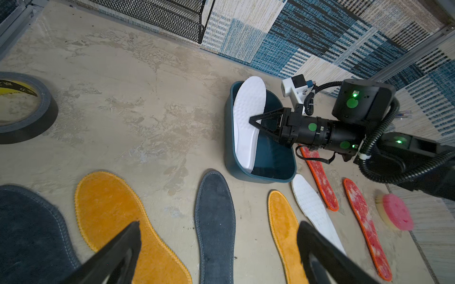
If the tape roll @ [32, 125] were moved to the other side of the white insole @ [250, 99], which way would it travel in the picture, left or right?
right
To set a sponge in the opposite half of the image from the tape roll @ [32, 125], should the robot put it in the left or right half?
right
